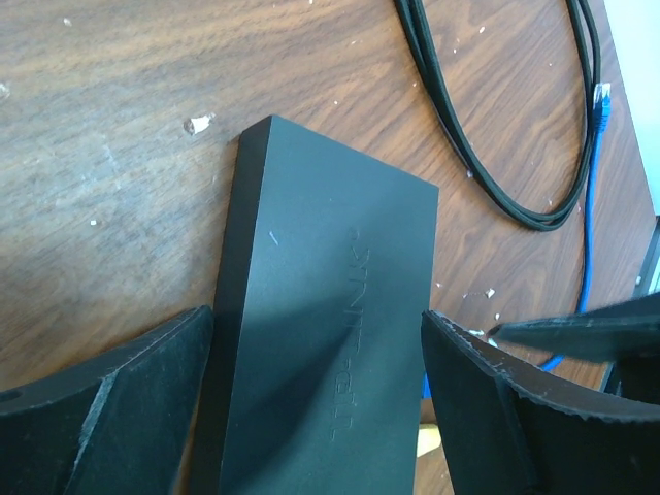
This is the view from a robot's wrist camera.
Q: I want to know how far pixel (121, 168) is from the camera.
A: 137 mm
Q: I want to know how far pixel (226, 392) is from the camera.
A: 137 mm
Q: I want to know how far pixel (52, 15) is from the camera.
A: 126 mm
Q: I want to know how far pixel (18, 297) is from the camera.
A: 118 mm
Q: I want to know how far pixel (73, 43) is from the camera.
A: 129 mm
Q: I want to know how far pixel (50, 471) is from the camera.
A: 64 mm
